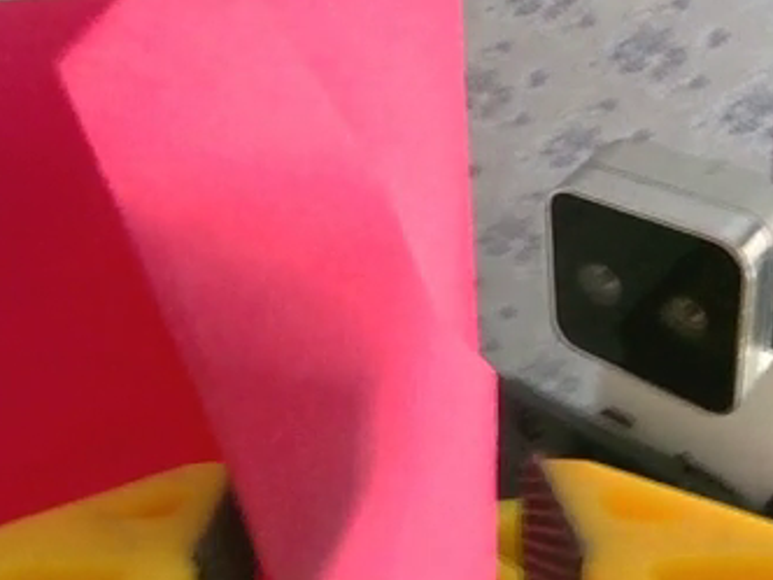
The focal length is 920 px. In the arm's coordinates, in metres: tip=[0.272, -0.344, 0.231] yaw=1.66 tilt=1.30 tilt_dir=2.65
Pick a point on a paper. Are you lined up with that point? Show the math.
Paper: at (348, 490)
Where the gripper would land if lowered vertically: (353, 513)
Error right in the picture ≈ 0.000 m
Error up in the picture ≈ 0.002 m
Picture right, in the arm's axes = (cos(yaw), sin(yaw)) = (cos(1.66), sin(1.66)) = (-0.089, 0.996)
Picture up, in the arm's axes = (-sin(yaw), cos(yaw)) = (-0.996, -0.089)
Move = error right · picture right + error up · picture up = 0.000 · (-0.089, 0.996) + 0.002 · (-0.996, -0.089) = (-0.002, 0.000) m
Goal = tip + move = (0.272, -0.344) + (-0.002, 0.000) = (0.270, -0.344) m
Length of the move = √((-0.002)² + 0.000²) = 0.002 m
Lined up (within 0.02 m)? 0.002 < 0.02, so yes
